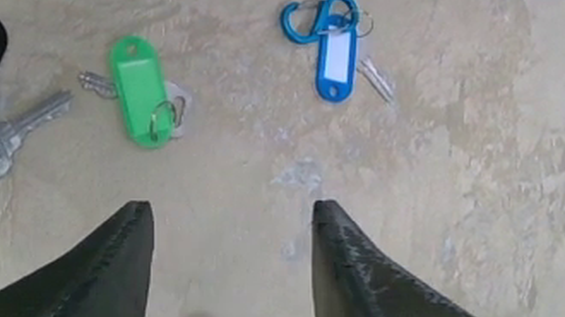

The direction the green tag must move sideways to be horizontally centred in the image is right.
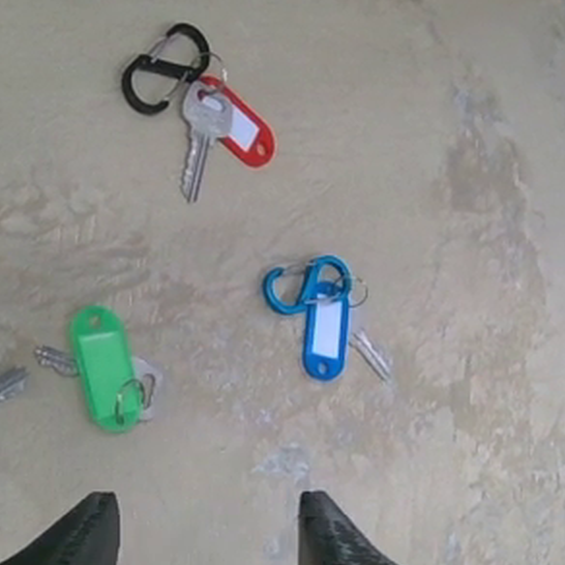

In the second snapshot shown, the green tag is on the left.
